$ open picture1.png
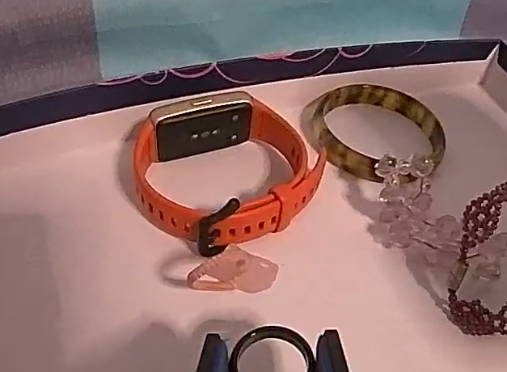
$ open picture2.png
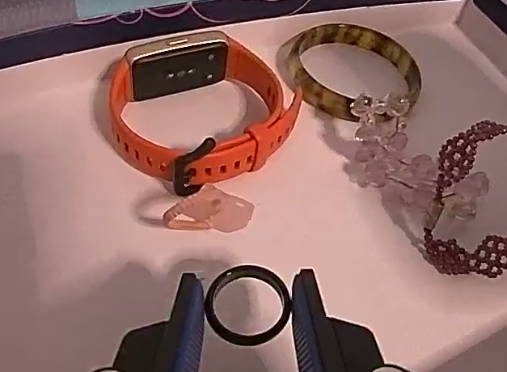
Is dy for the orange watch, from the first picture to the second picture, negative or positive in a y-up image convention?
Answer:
positive
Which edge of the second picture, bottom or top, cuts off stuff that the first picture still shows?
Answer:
top
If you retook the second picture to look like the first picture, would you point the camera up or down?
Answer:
up
